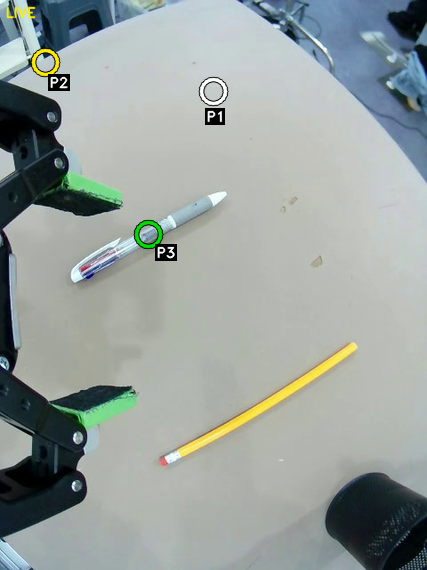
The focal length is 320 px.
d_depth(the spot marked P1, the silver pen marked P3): 4 centimetres
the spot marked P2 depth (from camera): 28 centimetres
